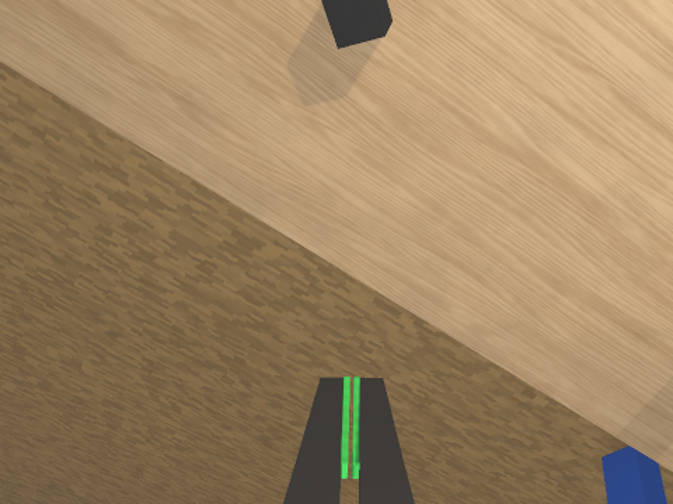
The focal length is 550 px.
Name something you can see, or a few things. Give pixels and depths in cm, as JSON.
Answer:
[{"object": "cube", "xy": [358, 20], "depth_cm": 32.9}]

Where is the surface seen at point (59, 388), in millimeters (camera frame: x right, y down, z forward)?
(-1111, 549, 2269)

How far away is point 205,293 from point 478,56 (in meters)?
1.42

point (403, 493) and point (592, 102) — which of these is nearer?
point (403, 493)

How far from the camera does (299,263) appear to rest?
4.904ft

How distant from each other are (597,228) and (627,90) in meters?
0.11

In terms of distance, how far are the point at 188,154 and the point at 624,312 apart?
39.6 centimetres

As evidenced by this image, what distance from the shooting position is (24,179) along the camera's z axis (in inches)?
60.54

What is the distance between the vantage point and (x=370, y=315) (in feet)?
5.12

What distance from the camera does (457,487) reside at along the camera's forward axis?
206.3 cm

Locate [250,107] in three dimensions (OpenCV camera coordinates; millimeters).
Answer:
(-65, -111, 422)

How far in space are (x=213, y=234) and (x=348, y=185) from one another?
110.7cm

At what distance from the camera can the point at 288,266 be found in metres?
1.51

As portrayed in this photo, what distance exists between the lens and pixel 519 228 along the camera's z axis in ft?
1.42

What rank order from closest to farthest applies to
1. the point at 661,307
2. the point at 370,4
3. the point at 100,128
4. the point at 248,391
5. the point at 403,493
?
the point at 403,493 → the point at 370,4 → the point at 661,307 → the point at 100,128 → the point at 248,391

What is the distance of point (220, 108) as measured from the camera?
16.90 inches

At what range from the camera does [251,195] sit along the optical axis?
0.48 m

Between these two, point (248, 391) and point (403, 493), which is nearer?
point (403, 493)
